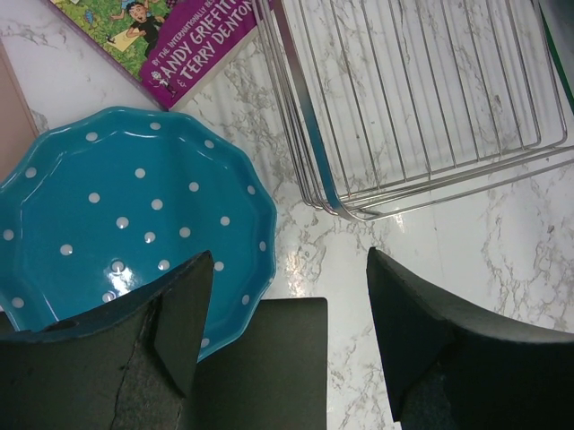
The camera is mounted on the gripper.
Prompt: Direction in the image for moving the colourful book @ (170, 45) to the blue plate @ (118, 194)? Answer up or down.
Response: down

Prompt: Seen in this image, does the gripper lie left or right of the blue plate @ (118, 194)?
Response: right

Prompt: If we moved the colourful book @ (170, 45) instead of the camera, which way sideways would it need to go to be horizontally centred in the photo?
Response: right

